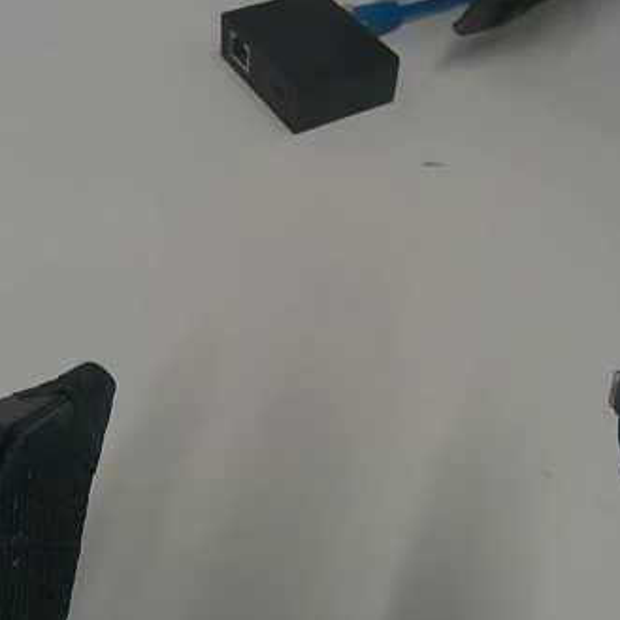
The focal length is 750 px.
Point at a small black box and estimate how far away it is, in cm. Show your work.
Position in the image: (302, 49)
Opposite edges: (244, 77), (376, 37)
Apparent span = √((376 - 244)² + (77 - 37)²) = 138 px
Physical span ≈ 4.9 cm
Distance from the camera = focal length × physical span / apparent span = 750 × 4.9 / 138 = 26.6 cm
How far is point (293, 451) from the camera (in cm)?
17.9
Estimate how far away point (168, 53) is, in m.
0.273
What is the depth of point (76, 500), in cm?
9.1
